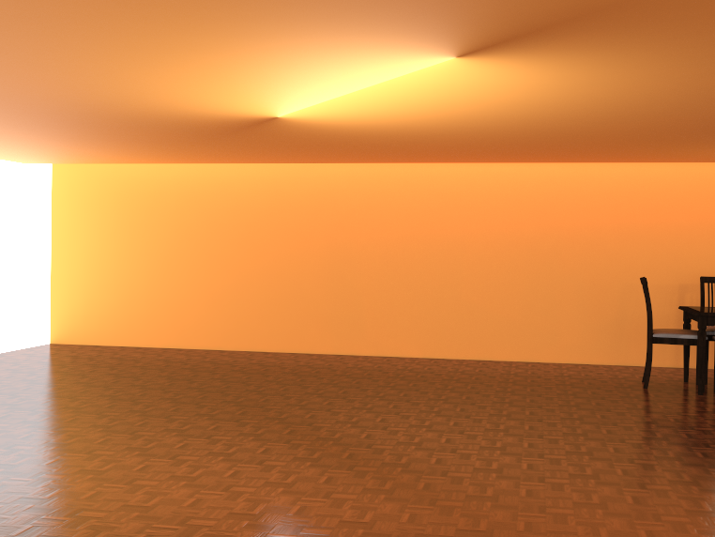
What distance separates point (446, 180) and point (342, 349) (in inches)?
71.3

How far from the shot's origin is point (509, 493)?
3365mm

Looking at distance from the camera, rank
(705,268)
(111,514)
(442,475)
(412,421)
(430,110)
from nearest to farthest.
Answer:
(111,514)
(442,475)
(430,110)
(412,421)
(705,268)

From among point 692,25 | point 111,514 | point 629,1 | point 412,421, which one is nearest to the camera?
point 629,1

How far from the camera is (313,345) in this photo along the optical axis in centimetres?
772

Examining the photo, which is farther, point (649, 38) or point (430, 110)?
point (430, 110)

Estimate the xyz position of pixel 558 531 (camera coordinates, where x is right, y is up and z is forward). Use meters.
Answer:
(0.71, -0.92, 2.91)

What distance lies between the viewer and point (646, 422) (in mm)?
4757

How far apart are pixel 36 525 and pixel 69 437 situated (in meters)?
1.39

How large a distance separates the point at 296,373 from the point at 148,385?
117 centimetres

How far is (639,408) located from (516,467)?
5.77ft

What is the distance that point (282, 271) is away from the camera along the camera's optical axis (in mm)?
7770

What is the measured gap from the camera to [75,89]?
399cm

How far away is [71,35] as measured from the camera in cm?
294

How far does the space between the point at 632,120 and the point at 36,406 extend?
3.87 metres

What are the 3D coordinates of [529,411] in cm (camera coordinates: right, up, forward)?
(105, -88, 506)

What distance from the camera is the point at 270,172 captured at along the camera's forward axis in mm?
7774

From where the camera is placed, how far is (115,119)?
4926mm

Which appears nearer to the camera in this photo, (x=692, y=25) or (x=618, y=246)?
(x=692, y=25)

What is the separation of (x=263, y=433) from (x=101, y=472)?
3.24 ft

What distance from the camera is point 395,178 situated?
7.53 meters

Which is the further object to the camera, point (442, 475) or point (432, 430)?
point (432, 430)

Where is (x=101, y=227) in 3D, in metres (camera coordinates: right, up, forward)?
(-2.47, 0.40, 8.15)
